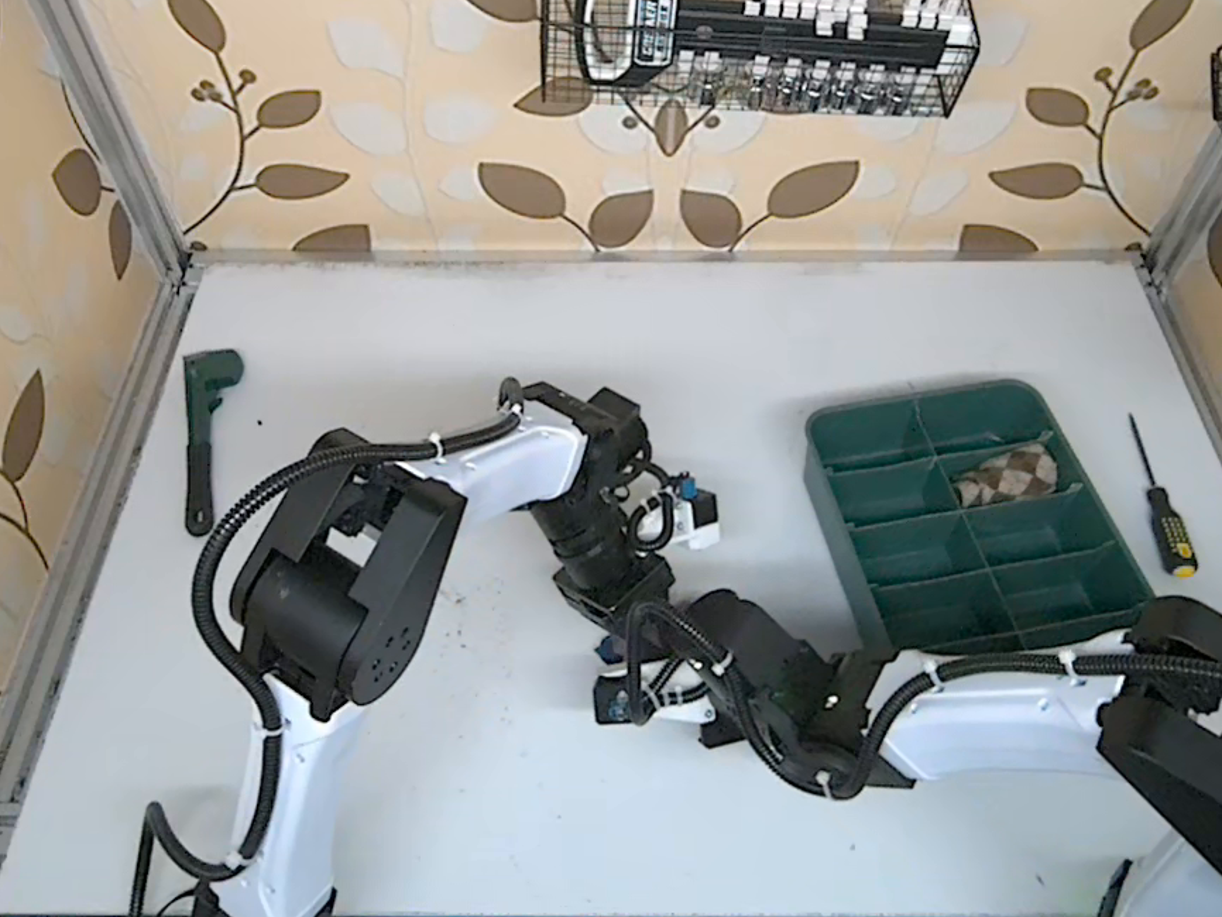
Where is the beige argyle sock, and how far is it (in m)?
(1025, 470), 0.960 m
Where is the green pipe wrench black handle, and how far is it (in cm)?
(205, 370), 110.7 cm
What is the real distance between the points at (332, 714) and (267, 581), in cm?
7.9
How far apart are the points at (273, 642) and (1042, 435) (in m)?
0.727
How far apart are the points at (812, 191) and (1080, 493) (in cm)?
44.4
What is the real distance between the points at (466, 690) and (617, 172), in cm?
57.8
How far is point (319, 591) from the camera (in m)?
0.558
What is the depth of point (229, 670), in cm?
54.3
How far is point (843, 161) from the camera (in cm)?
117.5
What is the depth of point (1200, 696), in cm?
51.3
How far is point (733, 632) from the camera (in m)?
0.680
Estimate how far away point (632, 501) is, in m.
0.865
